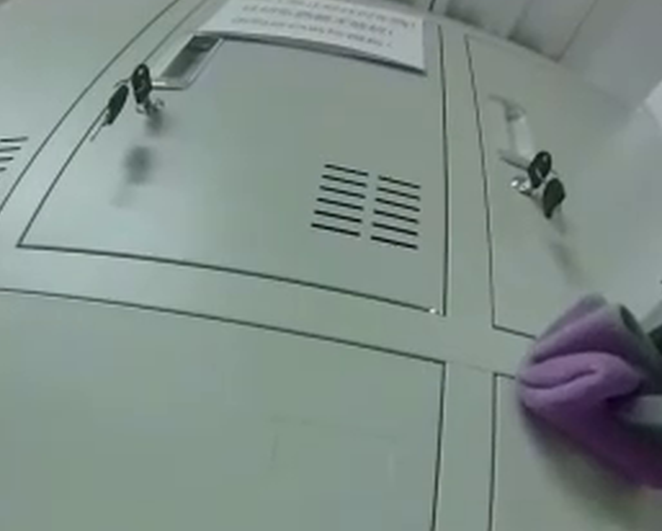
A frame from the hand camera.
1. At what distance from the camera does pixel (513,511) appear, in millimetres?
156 mm.
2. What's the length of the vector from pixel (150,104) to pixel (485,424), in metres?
0.323 m.
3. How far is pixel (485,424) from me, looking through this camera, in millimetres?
183 mm.
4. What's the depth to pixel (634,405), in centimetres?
15.0 cm.
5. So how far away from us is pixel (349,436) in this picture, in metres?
0.169 m.
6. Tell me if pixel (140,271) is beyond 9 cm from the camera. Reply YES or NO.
YES.
